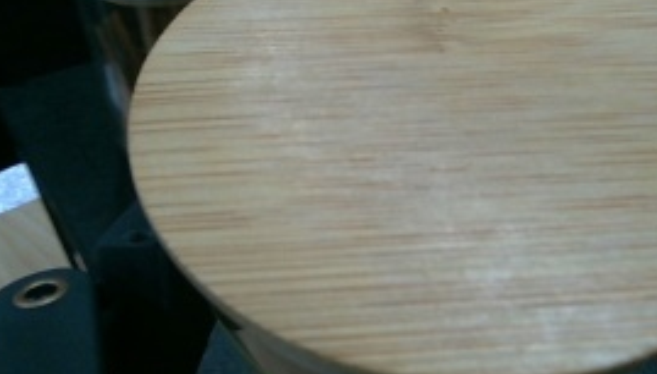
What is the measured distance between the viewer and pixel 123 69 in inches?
7.54

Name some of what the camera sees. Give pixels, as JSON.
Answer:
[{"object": "lid", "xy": [455, 147]}]

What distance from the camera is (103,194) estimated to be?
0.204 meters

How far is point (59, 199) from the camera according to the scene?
0.203m

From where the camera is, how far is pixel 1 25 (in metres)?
1.088

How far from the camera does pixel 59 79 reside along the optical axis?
26.8 centimetres
